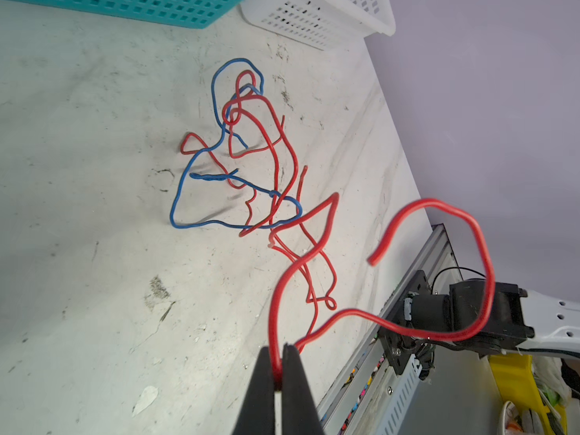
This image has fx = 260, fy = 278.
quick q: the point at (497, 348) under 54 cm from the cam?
Yep.
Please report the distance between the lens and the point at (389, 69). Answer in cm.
64.5 cm.
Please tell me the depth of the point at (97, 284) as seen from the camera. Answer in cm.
17.9 cm.
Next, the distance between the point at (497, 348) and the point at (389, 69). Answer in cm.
57.3 cm.
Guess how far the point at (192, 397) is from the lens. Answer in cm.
20.7 cm.
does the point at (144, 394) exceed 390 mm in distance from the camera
Nope.
